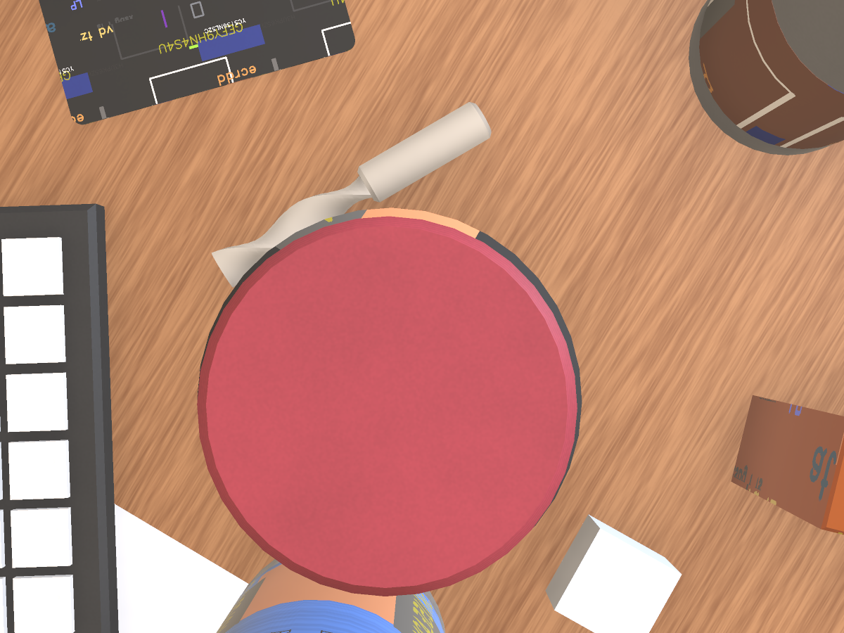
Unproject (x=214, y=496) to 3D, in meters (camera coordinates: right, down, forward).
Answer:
(-0.061, 0.053, 0.382)

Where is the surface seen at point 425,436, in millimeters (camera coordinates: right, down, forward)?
(1, 22, 241)

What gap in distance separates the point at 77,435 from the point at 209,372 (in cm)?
14.1

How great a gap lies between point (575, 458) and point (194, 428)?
0.367 feet

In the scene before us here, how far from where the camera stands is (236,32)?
0.38 metres

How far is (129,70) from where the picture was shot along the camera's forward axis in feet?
1.25

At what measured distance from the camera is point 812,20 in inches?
10.86

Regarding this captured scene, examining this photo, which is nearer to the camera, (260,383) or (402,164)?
(260,383)

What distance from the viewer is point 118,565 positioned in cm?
38.2

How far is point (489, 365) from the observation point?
0.24 m

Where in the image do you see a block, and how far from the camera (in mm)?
(611, 582), 356 mm

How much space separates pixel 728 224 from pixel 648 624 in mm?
118

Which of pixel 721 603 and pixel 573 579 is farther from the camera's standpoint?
pixel 721 603

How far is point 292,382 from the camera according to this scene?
9.50 inches

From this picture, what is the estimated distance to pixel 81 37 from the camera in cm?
38.1

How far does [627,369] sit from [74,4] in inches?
7.62

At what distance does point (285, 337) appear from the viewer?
0.24 metres

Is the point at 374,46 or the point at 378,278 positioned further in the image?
the point at 374,46
